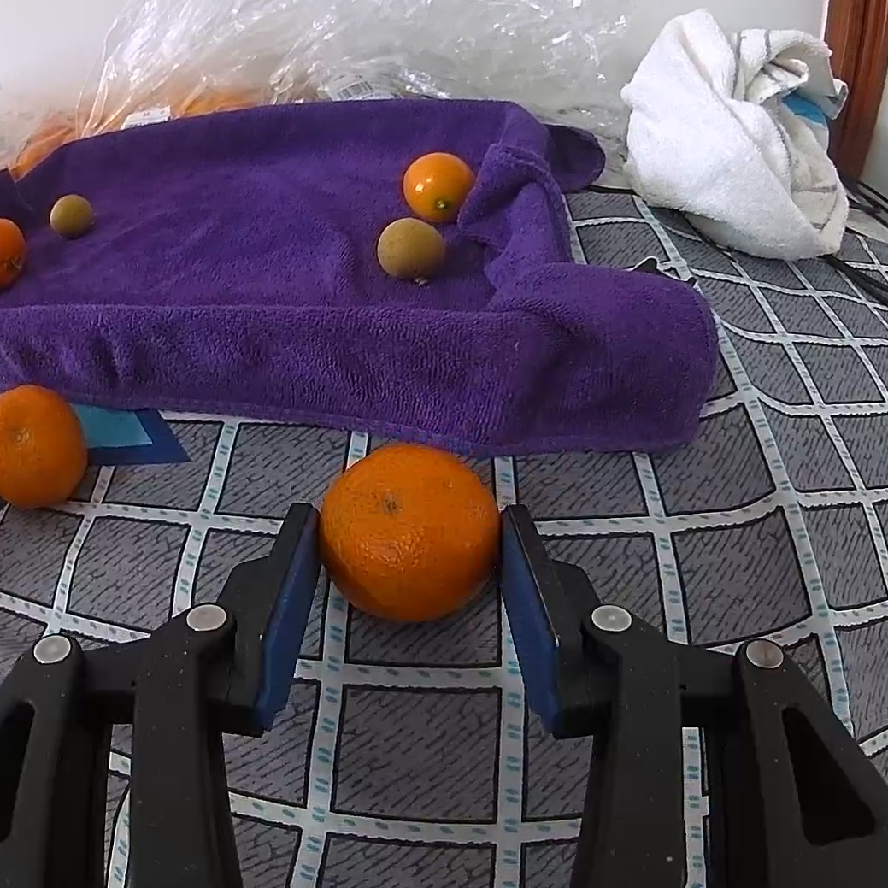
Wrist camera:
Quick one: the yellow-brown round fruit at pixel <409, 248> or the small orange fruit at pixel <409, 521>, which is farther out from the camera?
The yellow-brown round fruit.

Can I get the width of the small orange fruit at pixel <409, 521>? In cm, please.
~3.8 cm.

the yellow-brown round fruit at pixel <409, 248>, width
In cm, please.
~2.6 cm.

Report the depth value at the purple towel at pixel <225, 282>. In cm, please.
~21.3 cm.

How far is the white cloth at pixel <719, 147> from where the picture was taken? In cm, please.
~19.5 cm.

